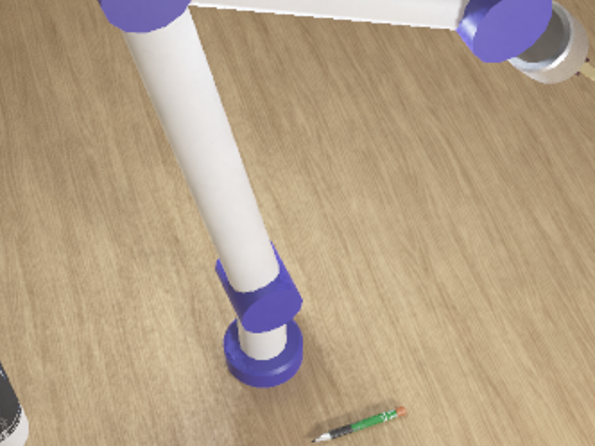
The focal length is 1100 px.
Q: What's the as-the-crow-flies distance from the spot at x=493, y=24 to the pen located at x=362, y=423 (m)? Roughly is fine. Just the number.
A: 0.6
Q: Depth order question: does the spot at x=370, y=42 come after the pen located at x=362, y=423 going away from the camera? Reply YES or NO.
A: YES
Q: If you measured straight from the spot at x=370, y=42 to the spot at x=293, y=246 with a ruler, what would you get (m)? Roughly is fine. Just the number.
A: 0.4
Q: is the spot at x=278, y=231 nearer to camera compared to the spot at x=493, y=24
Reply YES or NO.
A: NO
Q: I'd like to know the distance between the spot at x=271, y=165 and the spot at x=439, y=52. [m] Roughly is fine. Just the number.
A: 0.3
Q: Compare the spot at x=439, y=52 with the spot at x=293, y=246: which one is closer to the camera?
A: spot at x=293, y=246
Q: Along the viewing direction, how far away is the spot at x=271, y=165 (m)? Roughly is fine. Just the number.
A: 1.5
